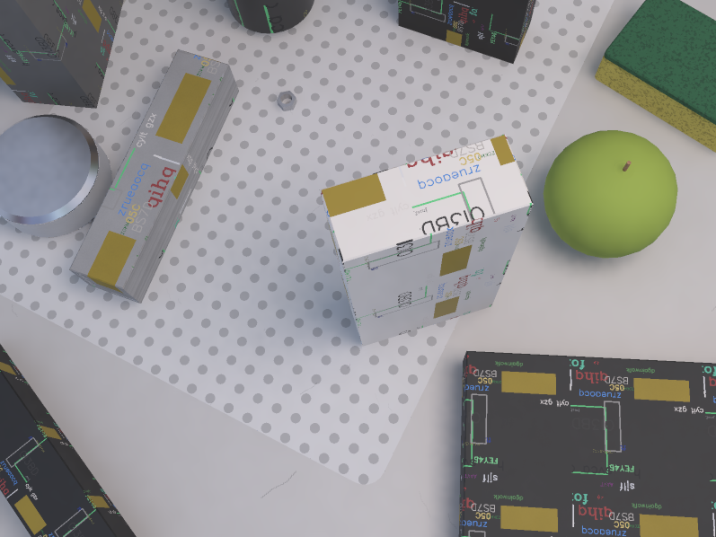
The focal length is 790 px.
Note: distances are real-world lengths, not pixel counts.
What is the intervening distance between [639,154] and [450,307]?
0.492ft

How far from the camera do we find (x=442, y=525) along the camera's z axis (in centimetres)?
50.0

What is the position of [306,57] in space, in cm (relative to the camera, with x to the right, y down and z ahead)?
(-3.9, -16.3, 60.9)

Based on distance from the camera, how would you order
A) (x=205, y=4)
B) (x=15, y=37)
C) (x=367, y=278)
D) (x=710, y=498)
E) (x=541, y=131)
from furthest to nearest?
(x=205, y=4) → (x=541, y=131) → (x=15, y=37) → (x=710, y=498) → (x=367, y=278)

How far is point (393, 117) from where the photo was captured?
58.9 centimetres

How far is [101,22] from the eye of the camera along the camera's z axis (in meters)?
0.598

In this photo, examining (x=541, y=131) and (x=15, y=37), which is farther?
(x=541, y=131)

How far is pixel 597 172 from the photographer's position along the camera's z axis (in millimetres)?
486

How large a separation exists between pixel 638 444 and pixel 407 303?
0.164 m

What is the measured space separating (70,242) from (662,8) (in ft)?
1.502

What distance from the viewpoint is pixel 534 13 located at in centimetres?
60.9

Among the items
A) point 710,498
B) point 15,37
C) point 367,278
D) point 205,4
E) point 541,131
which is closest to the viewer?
point 367,278

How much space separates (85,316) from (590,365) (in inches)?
13.51

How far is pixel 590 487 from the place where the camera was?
1.539ft

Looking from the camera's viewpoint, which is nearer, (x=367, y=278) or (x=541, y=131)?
(x=367, y=278)

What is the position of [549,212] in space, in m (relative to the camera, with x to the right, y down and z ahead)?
(0.126, -0.037, 0.518)

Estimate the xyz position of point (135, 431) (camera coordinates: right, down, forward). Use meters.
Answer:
(-0.149, 0.109, 0.529)

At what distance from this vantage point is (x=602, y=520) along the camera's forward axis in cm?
46.3

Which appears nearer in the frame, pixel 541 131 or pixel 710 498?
pixel 710 498

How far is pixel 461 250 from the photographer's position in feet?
1.306

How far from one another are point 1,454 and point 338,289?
239 mm

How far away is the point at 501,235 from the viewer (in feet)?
1.298

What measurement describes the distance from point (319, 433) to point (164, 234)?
0.577 feet
